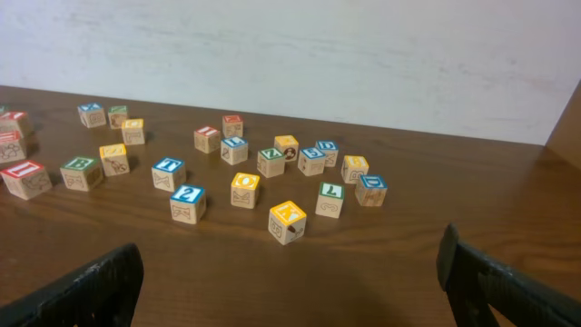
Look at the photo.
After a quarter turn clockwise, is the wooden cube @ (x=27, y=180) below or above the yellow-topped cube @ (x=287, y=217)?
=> above
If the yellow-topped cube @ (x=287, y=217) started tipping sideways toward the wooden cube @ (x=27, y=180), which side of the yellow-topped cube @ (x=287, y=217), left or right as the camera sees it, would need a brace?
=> left
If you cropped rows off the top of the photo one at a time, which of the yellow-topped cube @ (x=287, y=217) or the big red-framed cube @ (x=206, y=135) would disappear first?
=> the big red-framed cube
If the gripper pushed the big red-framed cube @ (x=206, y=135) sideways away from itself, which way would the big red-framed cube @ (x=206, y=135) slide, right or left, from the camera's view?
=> left
